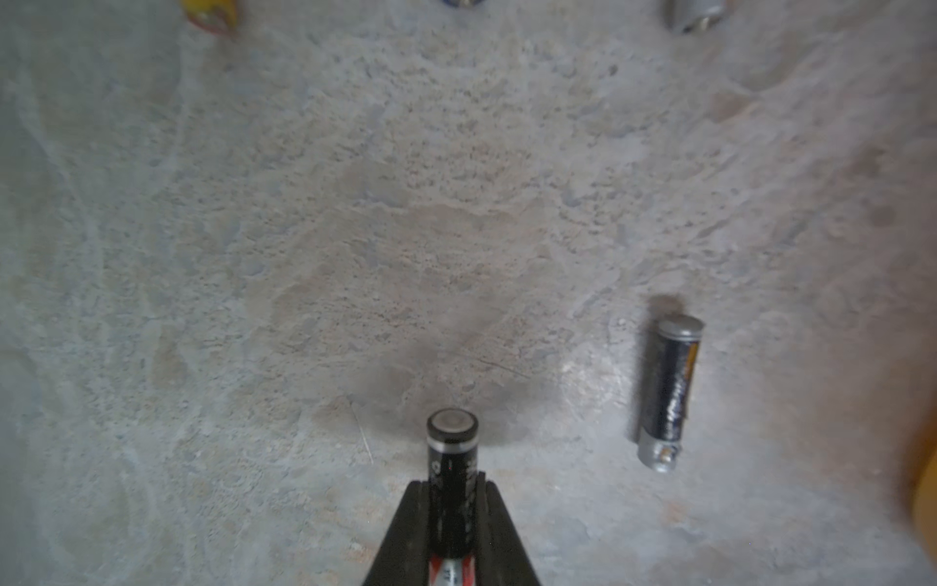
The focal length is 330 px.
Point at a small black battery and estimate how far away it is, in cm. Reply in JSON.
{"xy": [678, 332], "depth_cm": 8.0}
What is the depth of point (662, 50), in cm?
6.9
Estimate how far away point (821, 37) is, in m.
0.07
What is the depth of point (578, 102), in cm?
7.4
